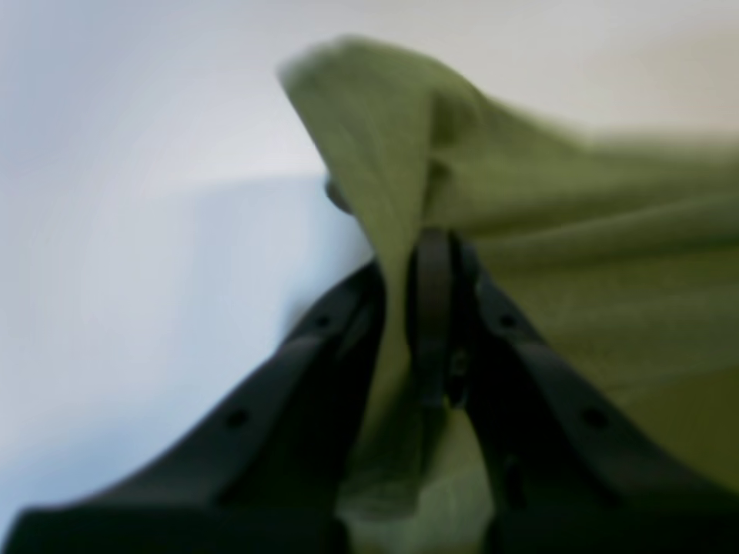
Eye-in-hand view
**So how far away from us is the point at (554, 378) in this picture?**
approximately 6.6 centimeters

**Find the depth of the point at (19, 175).**
approximately 23.6 centimeters

**Give the depth of the point at (71, 347) relative to the camera.**
approximately 20.4 centimeters

**Can you tell how far the point at (125, 370) is from the camera?**
approximately 19.7 centimeters

**How far off is the point at (250, 323) from whoever took this picture?**
approximately 19.4 centimeters

**How far does the point at (250, 233) lie from the point of view of this shot?**
approximately 20.6 centimeters

